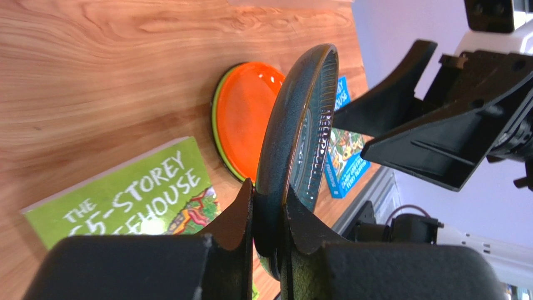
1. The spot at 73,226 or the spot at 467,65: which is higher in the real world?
The spot at 467,65 is higher.
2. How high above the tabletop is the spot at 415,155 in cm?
It's 20.0 cm up.
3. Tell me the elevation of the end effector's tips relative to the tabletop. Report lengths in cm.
The drop is 15.1 cm.
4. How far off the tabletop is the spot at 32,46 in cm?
Its height is 0.0 cm.
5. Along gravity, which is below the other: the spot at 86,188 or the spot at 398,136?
It's the spot at 86,188.
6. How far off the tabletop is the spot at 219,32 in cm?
It's 0.0 cm up.
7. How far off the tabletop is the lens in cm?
It's 25.1 cm up.
